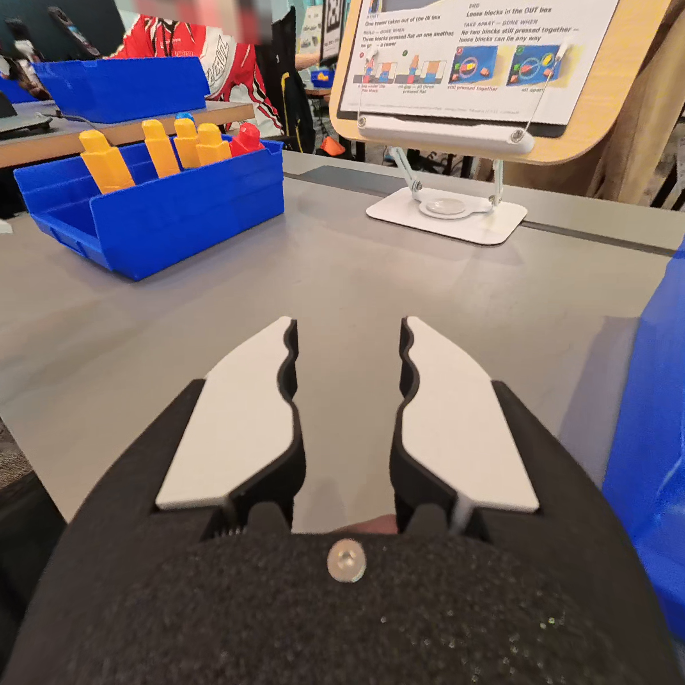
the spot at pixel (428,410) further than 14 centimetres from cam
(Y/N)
N
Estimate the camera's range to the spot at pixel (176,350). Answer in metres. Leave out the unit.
0.301
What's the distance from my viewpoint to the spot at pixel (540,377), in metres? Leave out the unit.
0.255
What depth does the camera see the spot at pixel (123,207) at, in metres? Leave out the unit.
0.343
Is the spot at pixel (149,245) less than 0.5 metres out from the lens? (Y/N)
Y
